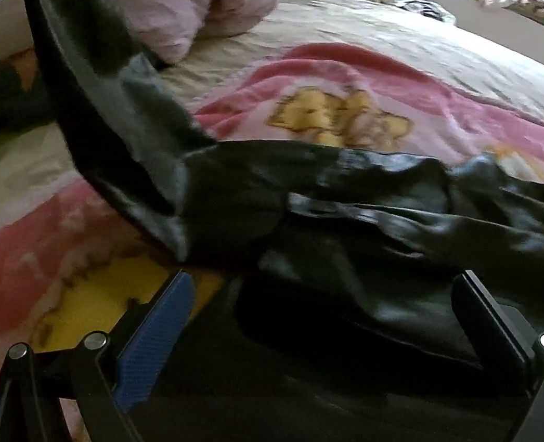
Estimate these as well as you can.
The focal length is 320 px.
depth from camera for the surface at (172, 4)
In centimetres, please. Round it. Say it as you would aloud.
forty-six centimetres
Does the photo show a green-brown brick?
no
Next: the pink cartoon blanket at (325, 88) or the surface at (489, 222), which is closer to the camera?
the surface at (489, 222)
